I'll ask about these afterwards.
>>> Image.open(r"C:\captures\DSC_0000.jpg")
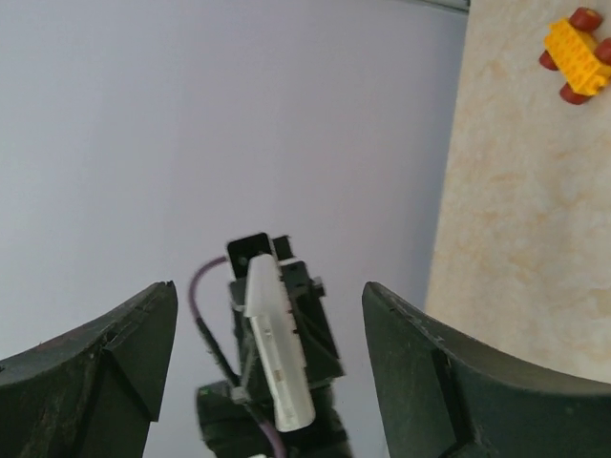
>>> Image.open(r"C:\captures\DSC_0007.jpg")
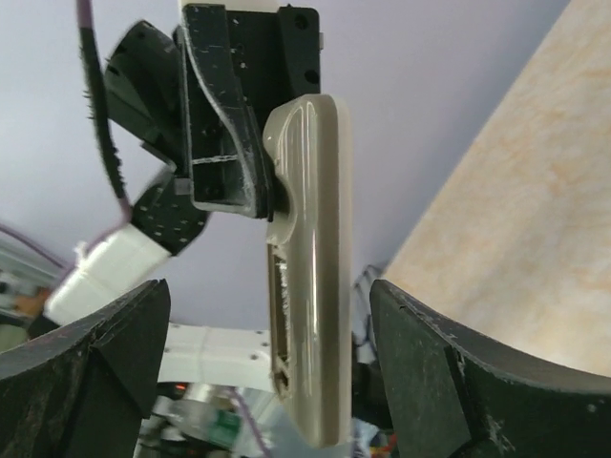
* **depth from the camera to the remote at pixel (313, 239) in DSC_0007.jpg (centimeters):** 14.0
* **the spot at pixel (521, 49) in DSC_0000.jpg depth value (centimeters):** 57.4
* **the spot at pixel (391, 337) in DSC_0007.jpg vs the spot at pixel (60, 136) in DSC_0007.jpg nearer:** spot at pixel (391, 337) in DSC_0007.jpg
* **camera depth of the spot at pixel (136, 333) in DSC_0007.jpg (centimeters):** 10.9
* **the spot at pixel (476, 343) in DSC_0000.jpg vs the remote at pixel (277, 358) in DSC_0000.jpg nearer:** spot at pixel (476, 343) in DSC_0000.jpg
